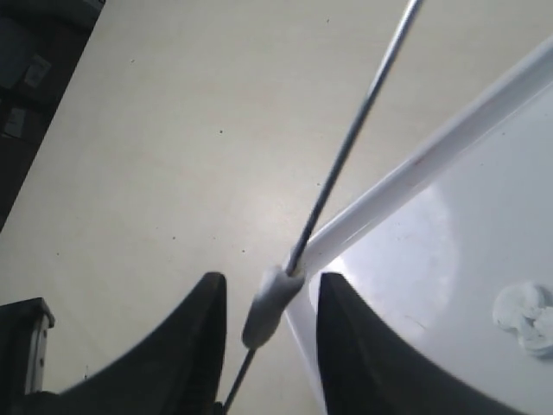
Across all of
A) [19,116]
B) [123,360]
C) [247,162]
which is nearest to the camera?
[123,360]

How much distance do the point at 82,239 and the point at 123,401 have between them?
1.577 feet

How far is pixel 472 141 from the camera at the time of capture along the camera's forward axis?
0.232 meters

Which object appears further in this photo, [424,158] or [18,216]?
[18,216]

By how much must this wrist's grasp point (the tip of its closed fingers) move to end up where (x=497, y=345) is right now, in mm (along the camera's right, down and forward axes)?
(103, 40, 78)

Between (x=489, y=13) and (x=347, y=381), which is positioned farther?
(x=489, y=13)

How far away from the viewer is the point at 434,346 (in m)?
0.215

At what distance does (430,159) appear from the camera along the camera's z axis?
0.241m

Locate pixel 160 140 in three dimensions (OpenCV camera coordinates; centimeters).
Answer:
(-12.1, -5.2, 45.2)

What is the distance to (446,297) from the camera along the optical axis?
218mm

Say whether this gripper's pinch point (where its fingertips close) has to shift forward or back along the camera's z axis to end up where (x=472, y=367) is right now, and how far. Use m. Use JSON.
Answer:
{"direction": "forward", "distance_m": 0.081}

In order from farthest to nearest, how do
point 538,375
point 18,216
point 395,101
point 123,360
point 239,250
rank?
point 18,216, point 239,250, point 395,101, point 538,375, point 123,360

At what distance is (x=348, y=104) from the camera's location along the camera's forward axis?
30.1 centimetres

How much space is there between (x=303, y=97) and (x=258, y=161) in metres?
0.062

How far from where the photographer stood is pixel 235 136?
0.372 meters

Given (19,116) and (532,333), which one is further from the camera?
(19,116)

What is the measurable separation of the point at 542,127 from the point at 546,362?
0.361 ft

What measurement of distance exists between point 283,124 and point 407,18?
11.5 centimetres

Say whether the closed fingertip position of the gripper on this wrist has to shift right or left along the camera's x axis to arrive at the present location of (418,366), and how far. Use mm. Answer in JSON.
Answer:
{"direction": "right", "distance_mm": 25}

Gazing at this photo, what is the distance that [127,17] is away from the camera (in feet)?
2.024

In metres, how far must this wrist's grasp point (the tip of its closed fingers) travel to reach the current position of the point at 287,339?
0.166

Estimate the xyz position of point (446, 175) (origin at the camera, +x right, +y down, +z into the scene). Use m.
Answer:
(0.095, -0.008, 0.237)

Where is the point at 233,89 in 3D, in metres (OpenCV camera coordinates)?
(-0.038, -0.093, 0.395)

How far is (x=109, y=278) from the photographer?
43.2 centimetres

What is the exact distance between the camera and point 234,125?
0.378 m

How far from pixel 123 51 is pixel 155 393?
1.967 ft

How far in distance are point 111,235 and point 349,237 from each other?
295mm
